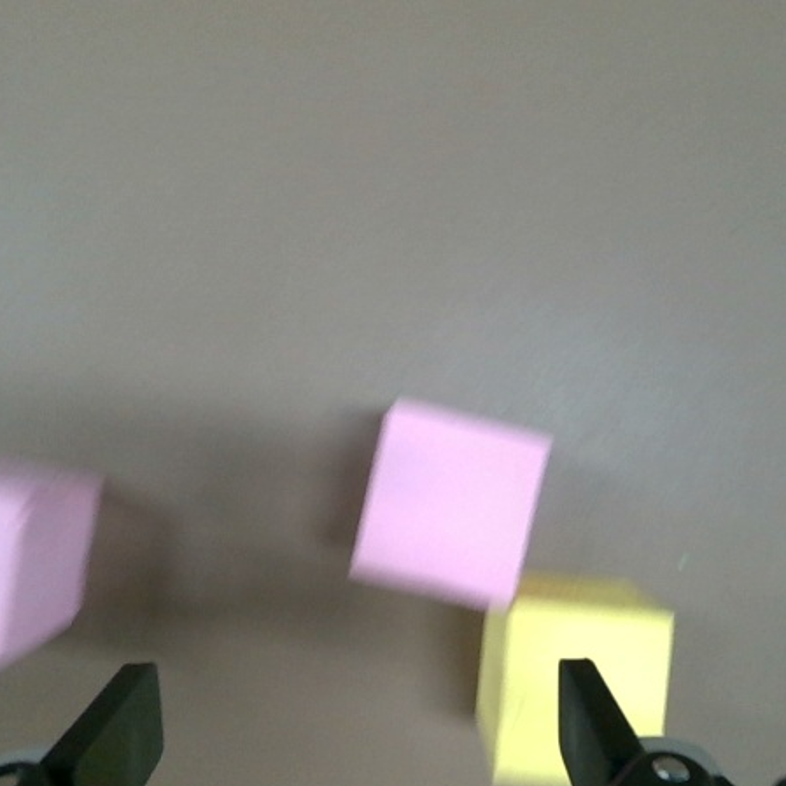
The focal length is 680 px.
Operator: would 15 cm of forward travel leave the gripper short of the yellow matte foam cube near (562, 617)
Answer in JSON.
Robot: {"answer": false}
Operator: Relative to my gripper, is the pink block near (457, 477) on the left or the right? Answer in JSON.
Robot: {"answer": "right"}
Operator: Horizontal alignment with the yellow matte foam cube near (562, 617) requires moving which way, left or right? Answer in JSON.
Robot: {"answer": "right"}
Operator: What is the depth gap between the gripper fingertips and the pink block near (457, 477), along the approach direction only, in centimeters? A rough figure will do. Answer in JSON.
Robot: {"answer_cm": 8}
